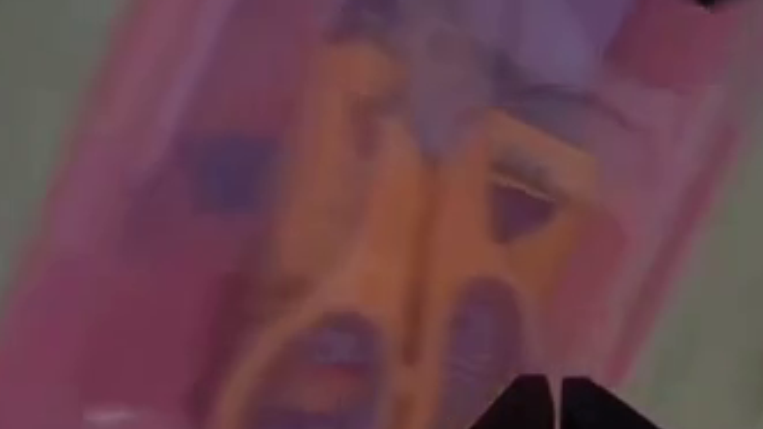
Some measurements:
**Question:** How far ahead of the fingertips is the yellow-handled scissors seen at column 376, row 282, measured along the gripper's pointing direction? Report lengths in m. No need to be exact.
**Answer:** Estimated 0.10 metres.

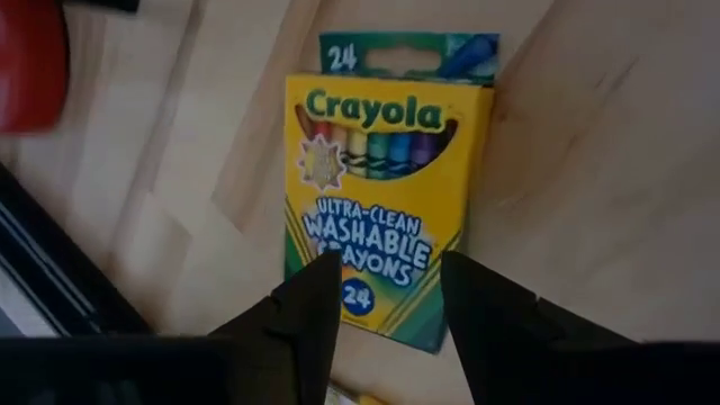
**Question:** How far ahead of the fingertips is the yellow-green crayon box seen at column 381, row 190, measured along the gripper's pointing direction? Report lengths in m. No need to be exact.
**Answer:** Estimated 0.03 metres.

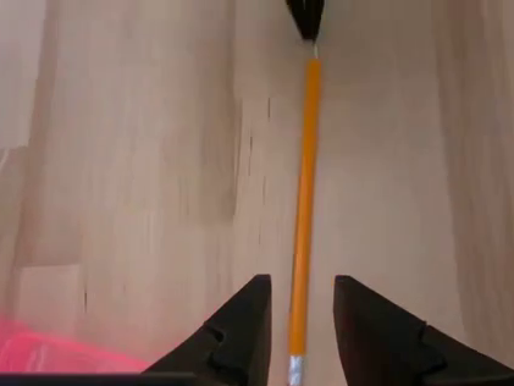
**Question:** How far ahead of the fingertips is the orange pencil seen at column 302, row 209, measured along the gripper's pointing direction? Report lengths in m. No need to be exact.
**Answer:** Estimated 0.10 metres.

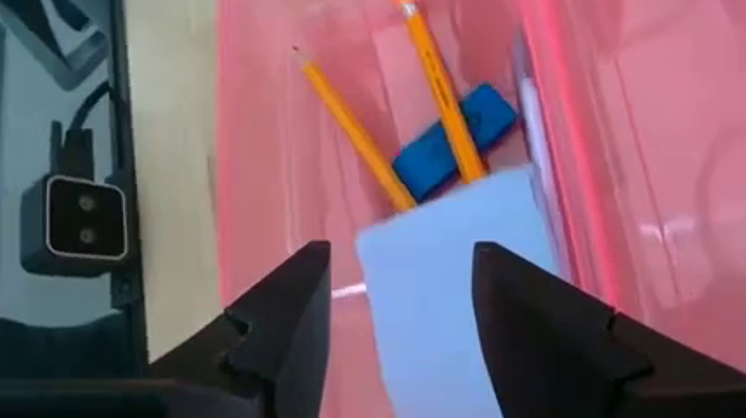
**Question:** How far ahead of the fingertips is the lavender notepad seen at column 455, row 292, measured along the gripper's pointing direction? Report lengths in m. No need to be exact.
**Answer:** Estimated 0.06 metres.

